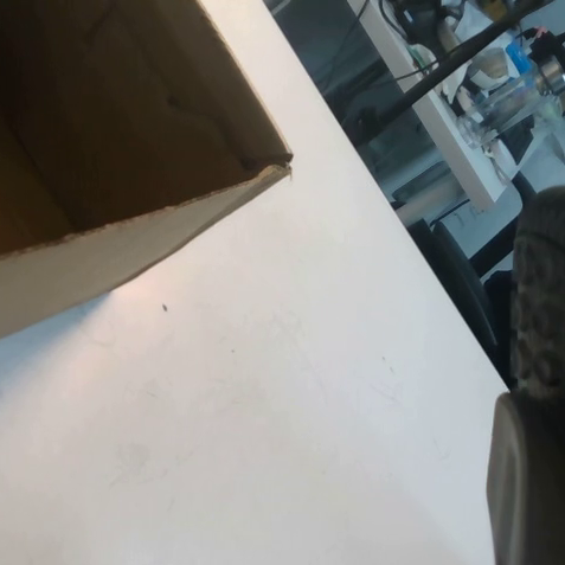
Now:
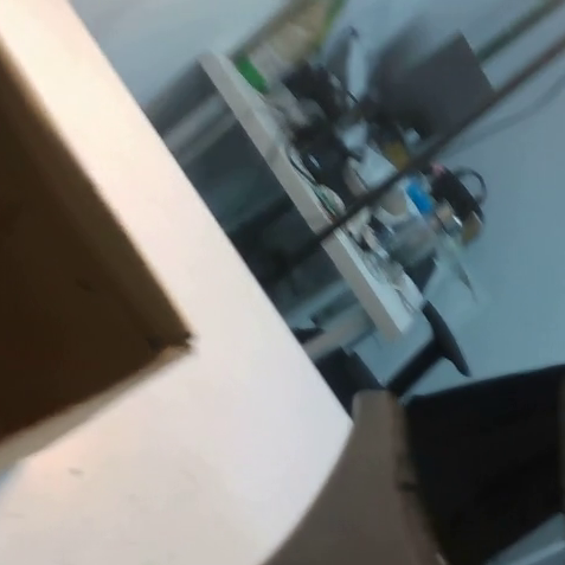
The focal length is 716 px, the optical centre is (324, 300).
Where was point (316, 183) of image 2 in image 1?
[411, 41]
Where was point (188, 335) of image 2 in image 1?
[289, 157]
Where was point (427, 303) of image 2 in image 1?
[519, 175]
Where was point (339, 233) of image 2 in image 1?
[432, 95]
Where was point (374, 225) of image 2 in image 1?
[470, 87]
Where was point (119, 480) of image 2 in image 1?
[208, 320]
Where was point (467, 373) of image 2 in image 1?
hidden
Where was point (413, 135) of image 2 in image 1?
out of view
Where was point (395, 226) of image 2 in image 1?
[491, 90]
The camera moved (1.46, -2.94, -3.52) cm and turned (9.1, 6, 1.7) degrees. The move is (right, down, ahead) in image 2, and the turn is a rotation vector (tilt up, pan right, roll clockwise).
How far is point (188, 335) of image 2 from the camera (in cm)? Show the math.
Same point in image 1: (289, 157)
Lens distortion: small
Corrected for the turn = (289, 157) rotated by (-9.1, -6, -1.7) degrees = (212, 274)
Disparity in y = 274 - 335 = -61 px
Pixels from centre = 274 - 300 = -26 px
Depth = (focal length · move down - pixels from centre · move ahead) / disparity = (716 · (-2.94) - (-26) · (-3.52)) / (-61) = (-2105.04 - 91.52) / (-61) = -2196.56 / (-61) = 36.0 cm
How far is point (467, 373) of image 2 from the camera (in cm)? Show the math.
Same point in image 1: hidden, so can't triangulate
Depth ≈ 162.2 cm
